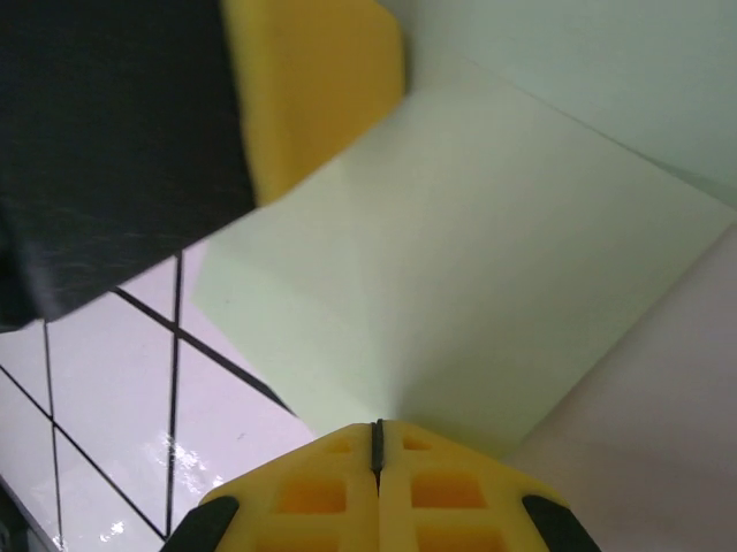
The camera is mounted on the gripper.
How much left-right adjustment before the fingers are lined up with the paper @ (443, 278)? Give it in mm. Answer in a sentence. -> With respect to the gripper tips, the lateral displacement of the paper @ (443, 278) is 13 mm to the right.
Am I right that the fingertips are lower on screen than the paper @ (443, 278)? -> Yes.
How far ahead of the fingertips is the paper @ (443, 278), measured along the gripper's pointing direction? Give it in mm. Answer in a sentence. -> Along the gripper's pointing direction, the paper @ (443, 278) lies ahead of the fingertips by 14 mm.
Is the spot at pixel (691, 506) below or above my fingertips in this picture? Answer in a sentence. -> In the picture, the spot at pixel (691, 506) is below the fingertips.
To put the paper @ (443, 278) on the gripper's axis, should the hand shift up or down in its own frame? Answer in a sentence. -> For pointing at the paper @ (443, 278), the required vertical shift in the gripper's frame is up.
